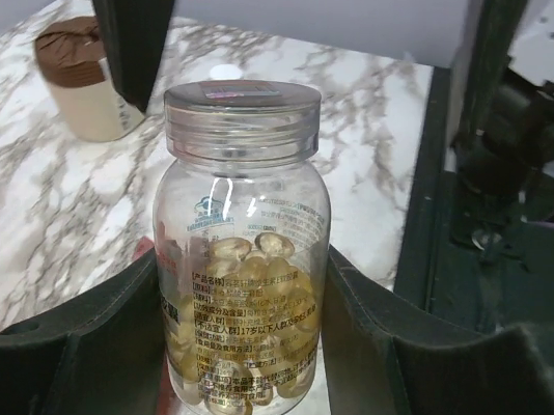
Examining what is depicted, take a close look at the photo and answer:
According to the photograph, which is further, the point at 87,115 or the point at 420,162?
the point at 420,162

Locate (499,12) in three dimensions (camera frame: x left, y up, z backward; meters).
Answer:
(-0.045, 0.040, -0.083)

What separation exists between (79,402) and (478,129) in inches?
3.99

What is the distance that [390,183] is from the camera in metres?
0.48

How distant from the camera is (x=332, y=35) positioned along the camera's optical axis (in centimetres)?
71.3

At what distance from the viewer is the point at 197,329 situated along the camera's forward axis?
106 mm

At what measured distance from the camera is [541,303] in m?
0.38

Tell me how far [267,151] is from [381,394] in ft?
0.17

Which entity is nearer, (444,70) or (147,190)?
(147,190)

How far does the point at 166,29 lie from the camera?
12.4cm

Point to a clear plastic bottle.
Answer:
(243,229)

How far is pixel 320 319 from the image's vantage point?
0.402 ft

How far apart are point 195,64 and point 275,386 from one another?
593 mm

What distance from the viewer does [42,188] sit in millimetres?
452

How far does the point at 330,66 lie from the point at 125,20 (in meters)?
0.57

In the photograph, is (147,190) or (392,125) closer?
(147,190)

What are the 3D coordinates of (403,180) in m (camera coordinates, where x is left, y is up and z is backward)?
(-0.148, 0.033, -0.484)

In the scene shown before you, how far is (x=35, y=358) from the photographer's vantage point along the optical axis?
5.7cm
